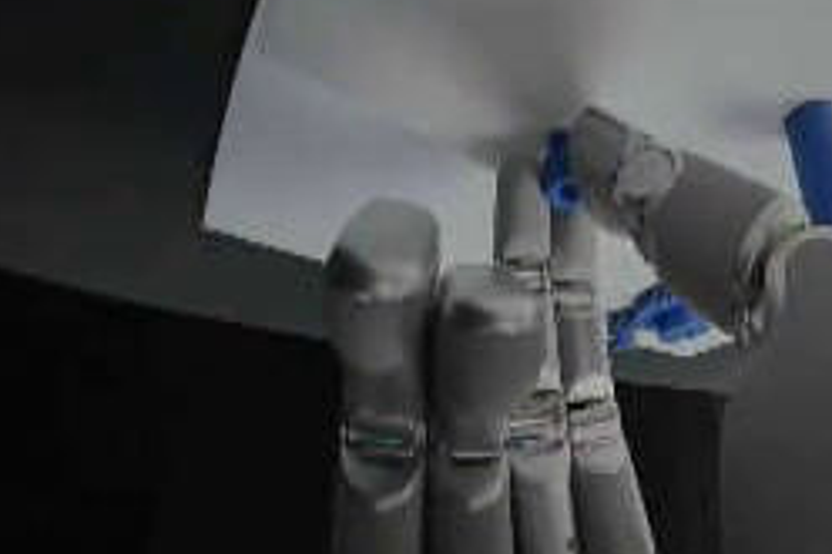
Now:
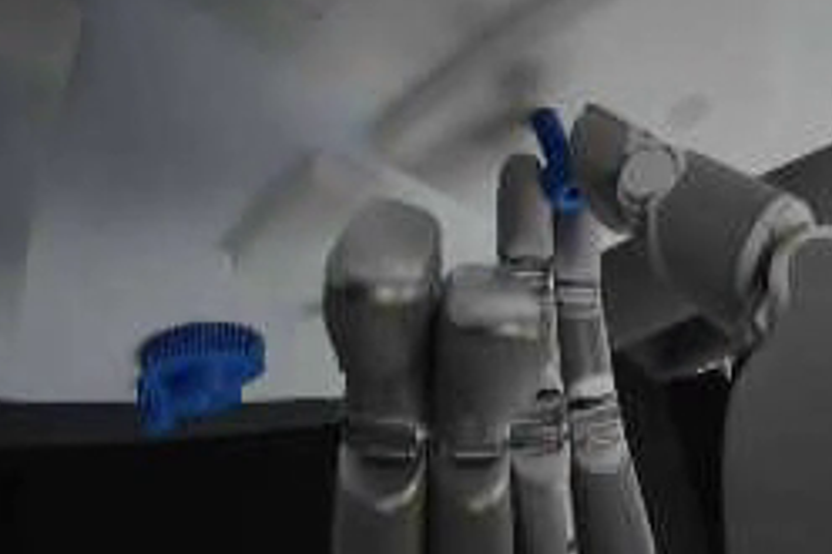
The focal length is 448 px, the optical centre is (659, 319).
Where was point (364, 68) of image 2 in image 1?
out of view
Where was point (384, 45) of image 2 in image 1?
out of view
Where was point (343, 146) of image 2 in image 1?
out of view
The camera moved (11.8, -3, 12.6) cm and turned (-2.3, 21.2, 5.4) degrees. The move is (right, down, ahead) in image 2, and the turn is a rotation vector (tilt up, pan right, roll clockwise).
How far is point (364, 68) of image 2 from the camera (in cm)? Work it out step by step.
Match in image 1: out of view, so can't triangulate
Depth by eye ≈ 8.5 cm
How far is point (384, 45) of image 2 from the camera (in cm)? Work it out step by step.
Match in image 1: out of view, so can't triangulate
Depth by eye ≈ 8.2 cm
